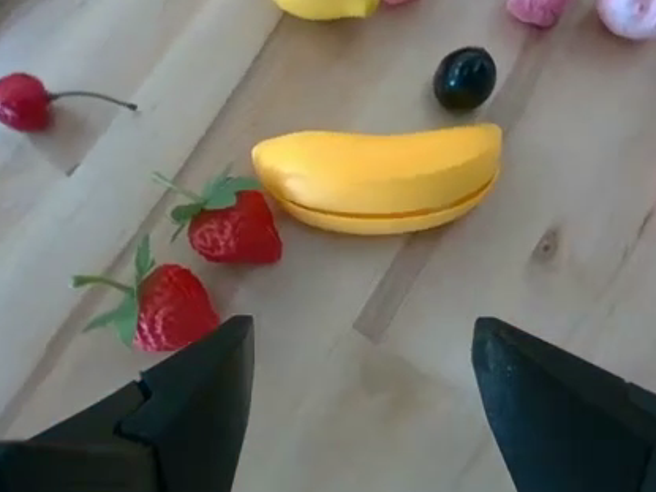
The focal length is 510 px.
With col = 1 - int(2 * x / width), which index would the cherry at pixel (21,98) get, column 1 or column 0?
column 1
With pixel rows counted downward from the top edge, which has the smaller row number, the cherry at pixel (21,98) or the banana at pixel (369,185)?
the cherry
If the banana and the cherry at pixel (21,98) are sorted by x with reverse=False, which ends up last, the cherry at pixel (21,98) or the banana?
the banana
